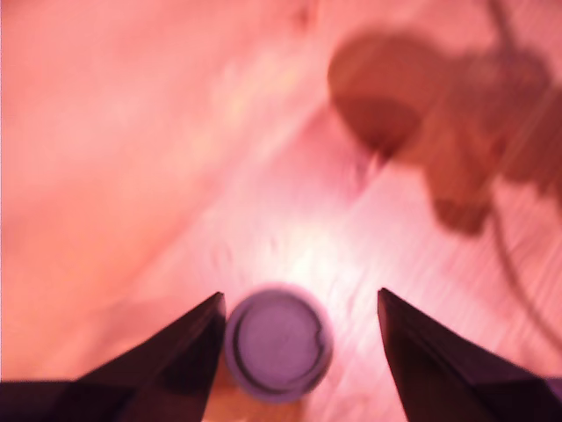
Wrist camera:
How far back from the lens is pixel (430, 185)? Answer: 20.8 centimeters
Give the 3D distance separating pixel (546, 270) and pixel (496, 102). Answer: 10.2 centimeters
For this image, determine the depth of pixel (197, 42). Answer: 20.4 centimeters
